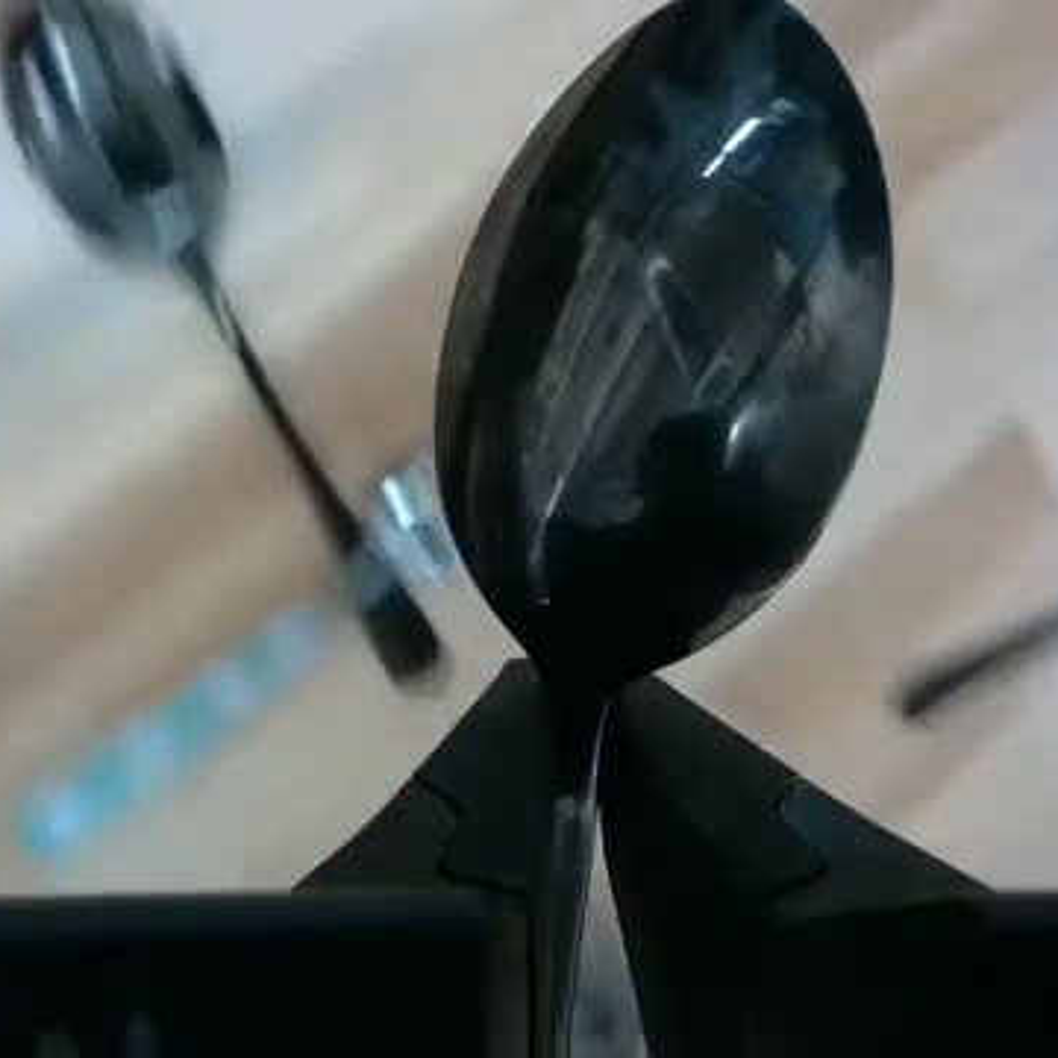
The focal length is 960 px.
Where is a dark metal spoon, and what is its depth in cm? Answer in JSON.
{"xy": [110, 116], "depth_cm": 21.8}
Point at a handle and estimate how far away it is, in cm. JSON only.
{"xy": [398, 627], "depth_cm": 28.7}
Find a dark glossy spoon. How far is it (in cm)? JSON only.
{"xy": [671, 298], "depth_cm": 8.8}
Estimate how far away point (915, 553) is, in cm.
33.8
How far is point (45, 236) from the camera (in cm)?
24.1
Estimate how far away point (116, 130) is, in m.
0.220
